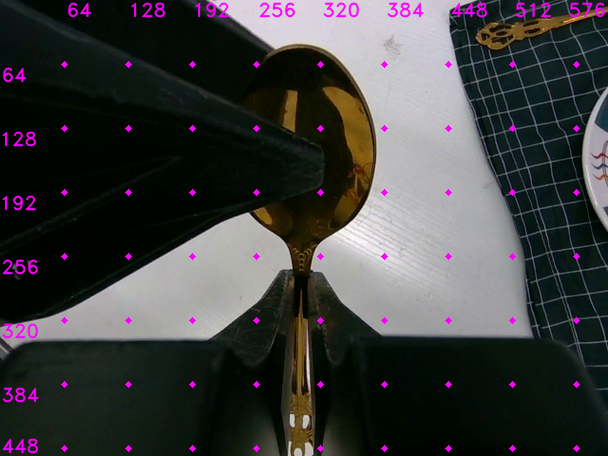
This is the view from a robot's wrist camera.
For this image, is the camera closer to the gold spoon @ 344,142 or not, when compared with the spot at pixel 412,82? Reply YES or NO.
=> YES
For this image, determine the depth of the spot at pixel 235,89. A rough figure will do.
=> about 0.11m
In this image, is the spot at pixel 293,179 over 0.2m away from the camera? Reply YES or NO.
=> NO
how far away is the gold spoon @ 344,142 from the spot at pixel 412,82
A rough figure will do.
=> about 0.26m
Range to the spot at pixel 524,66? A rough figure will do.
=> about 0.31m
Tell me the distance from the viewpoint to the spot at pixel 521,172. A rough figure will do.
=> about 0.29m
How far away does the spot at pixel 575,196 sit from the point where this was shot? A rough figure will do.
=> about 0.28m
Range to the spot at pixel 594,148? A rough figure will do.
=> about 0.27m
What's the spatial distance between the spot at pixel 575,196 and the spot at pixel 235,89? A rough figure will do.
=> about 0.29m
